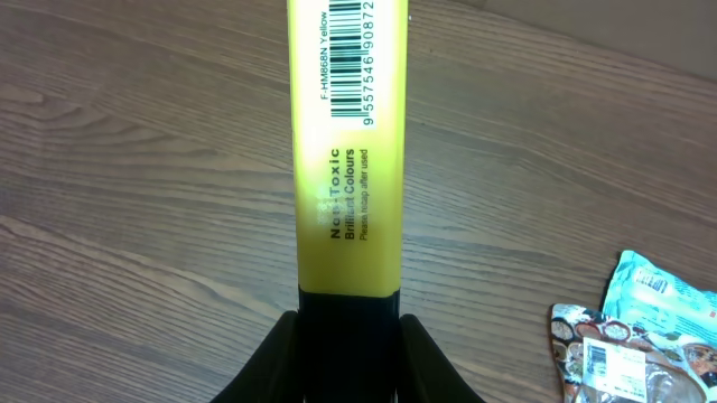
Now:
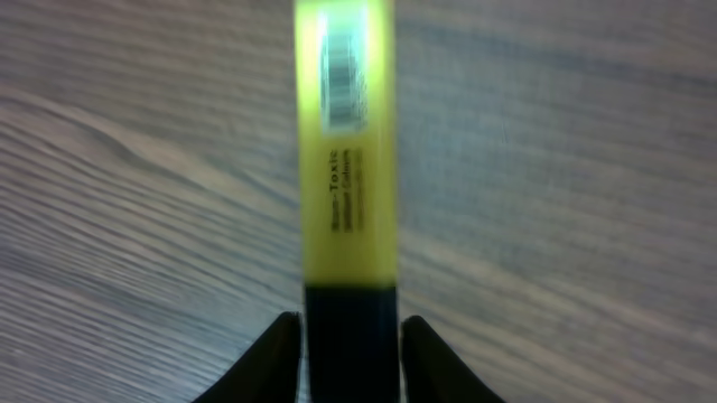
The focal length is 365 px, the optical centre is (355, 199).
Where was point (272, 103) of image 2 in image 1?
[288, 267]
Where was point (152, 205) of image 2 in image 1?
[227, 321]
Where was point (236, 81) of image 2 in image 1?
[271, 256]
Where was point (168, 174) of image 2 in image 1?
[235, 304]
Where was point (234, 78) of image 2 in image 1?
[270, 255]
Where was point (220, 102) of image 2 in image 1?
[262, 267]
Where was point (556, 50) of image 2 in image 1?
[421, 237]
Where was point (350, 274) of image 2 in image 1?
moved
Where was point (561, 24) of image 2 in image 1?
[423, 224]
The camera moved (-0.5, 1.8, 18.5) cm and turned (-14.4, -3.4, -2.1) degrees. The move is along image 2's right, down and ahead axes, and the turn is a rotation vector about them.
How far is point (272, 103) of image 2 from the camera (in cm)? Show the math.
In image 1: (288, 267)
Lens distortion: small
With the camera's turn undone = (288, 267) rotated by (14.4, 3.4, 2.1) degrees = (310, 172)
Shift in y = 172 − 103 = 69 px
Pixels from centre = 172 − 199 = -27 px
Depth = (focal length × move down − pixels from centre × move ahead) / shift = (365 × 1.8 − (-27) × 18.5) / 69 = (657 − (-499.5)) / 69 = 1156.5 / 69 = 16.8 cm
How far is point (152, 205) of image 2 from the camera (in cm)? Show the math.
In image 1: (227, 321)
Lens distortion: small
With the camera's turn undone = (227, 321) rotated by (14.4, 3.4, 2.1) degrees = (254, 220)
Shift in x = 254 − 152 = 102 px
Pixels from centre = 254 − 355 = -101 px
Depth = (focal length × move right − pixels from centre × move ahead) / shift = (365 × (-0.5) − (-101) × 18.5) / 102 = (-182.5 − (-1868.5)) / 102 = 1686 / 102 = 16.5 cm
